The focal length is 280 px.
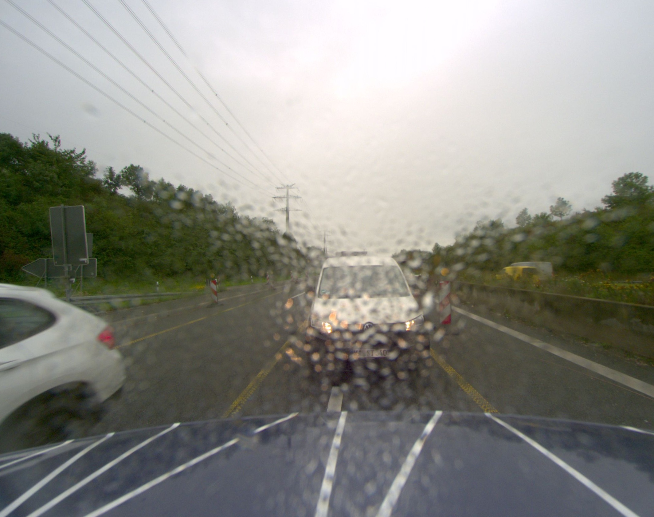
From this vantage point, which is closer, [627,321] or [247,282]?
[627,321]

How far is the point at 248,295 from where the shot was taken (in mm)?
19256

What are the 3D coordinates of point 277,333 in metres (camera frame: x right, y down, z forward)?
(-1.30, 2.00, 7.48)

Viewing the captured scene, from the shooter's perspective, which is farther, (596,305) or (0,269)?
(0,269)

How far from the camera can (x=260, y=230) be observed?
229ft

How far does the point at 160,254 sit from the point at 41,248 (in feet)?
28.9

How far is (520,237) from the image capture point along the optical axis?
58.5 meters

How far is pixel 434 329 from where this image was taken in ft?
23.2

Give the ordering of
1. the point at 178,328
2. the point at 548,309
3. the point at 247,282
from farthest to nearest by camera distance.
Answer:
the point at 247,282, the point at 178,328, the point at 548,309

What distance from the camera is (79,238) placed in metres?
10.1

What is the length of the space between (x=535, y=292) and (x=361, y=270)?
6098 millimetres

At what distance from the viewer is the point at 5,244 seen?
77.6 feet

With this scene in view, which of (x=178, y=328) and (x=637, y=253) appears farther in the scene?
(x=637, y=253)

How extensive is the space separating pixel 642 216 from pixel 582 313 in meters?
60.7

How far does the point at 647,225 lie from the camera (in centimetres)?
3795

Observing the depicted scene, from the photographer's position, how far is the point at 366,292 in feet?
19.1

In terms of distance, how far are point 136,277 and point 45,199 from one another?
38.5 feet

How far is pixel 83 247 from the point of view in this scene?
10058 mm

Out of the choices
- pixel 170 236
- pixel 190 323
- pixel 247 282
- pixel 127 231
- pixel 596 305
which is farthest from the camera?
pixel 247 282

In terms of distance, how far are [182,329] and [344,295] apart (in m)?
5.55

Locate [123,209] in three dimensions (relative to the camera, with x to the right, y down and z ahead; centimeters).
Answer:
(-2406, -573, 3522)

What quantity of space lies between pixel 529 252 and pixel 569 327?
57.2 m

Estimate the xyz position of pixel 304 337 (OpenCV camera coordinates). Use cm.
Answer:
(-31, 111, 390)
